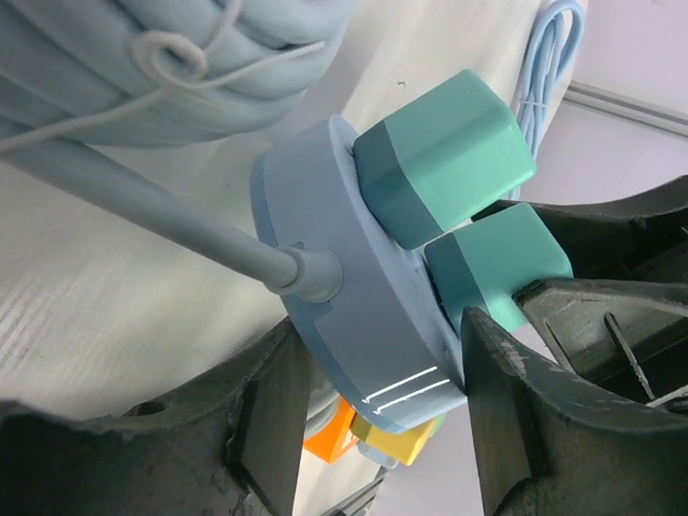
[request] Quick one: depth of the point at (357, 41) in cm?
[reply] 18.8 centimeters
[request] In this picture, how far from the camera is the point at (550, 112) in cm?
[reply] 66.8 centimeters
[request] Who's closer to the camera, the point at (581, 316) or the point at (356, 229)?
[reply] The point at (356, 229)
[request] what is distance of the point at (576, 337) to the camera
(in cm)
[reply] 16.3 centimeters
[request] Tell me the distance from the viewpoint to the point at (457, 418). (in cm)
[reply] 73.3 centimeters
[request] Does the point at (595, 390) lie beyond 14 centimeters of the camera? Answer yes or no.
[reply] No
